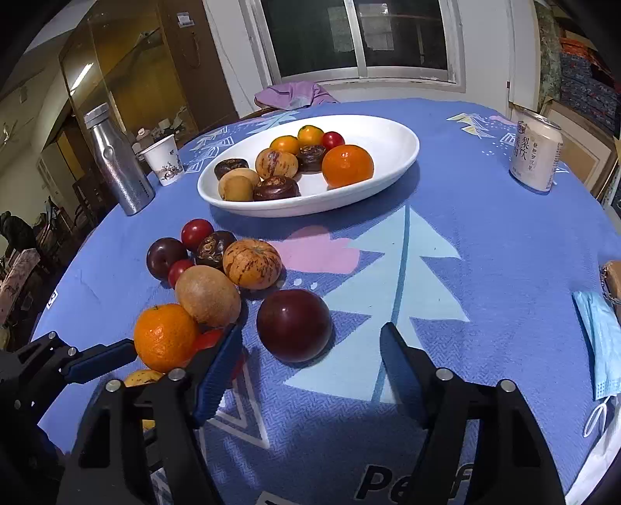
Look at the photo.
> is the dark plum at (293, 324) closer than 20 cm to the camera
Yes
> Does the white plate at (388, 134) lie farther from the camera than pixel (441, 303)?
Yes
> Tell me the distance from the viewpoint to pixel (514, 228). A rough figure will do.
Approximately 16 cm.
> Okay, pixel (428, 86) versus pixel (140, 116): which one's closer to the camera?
Pixel (428, 86) is closer.
